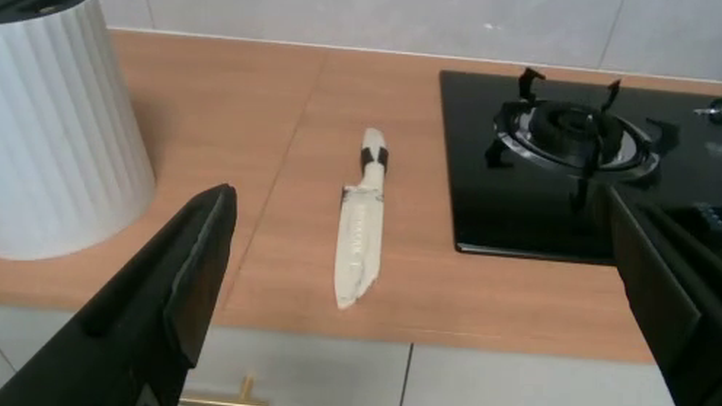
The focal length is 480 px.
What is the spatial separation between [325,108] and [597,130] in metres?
0.365

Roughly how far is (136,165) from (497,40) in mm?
638

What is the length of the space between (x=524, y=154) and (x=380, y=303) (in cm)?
31.1

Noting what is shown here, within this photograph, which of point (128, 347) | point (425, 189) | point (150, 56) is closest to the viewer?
point (128, 347)

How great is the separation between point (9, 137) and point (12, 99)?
0.028m

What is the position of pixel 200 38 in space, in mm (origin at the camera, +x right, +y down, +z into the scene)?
(-283, -291, 853)

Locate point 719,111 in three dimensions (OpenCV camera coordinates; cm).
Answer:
(45.6, -11.7, 57.8)

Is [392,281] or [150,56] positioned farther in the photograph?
[150,56]

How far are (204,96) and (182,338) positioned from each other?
2.075ft

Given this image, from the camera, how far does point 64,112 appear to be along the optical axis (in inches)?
14.37

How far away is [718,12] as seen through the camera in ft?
2.534

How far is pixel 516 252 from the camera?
0.454 m

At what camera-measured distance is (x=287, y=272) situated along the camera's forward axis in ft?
1.364

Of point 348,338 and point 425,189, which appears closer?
point 348,338

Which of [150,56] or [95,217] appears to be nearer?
[95,217]

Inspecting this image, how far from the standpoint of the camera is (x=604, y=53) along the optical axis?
828 mm

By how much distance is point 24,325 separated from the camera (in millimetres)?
420

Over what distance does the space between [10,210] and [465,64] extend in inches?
27.49

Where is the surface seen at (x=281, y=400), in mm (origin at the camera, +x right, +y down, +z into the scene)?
(-81, 206, 495)

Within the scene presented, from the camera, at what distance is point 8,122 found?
33.8cm

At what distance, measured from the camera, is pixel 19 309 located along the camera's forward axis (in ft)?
1.268

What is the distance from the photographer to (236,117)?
0.629 metres

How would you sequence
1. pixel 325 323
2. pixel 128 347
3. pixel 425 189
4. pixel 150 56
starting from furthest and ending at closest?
pixel 150 56, pixel 425 189, pixel 325 323, pixel 128 347
